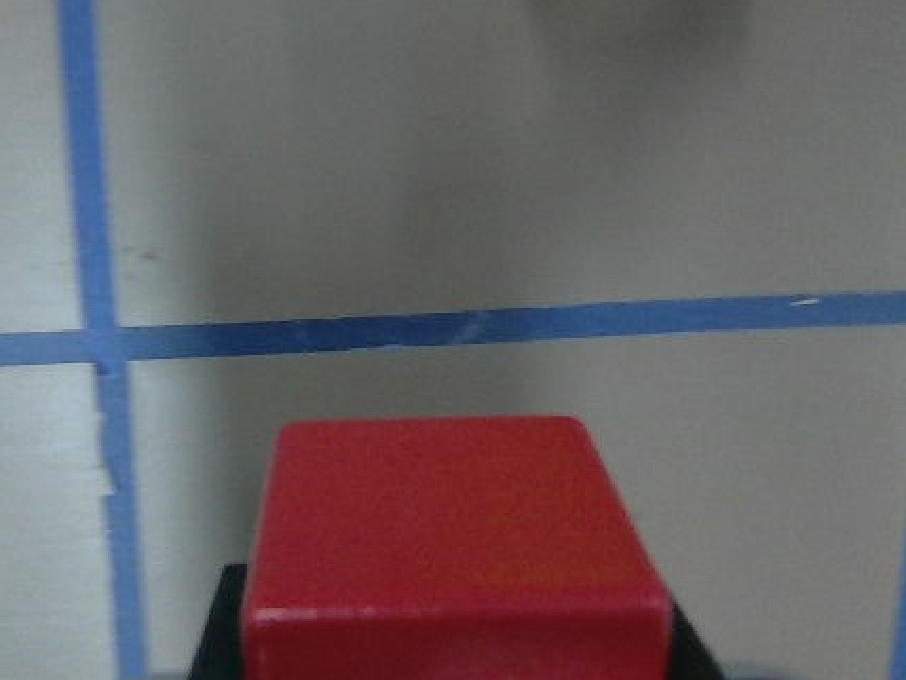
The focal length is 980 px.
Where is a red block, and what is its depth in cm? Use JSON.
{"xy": [457, 607], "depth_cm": 10.6}
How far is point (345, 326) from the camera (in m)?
0.259
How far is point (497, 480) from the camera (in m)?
0.132
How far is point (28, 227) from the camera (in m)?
0.251
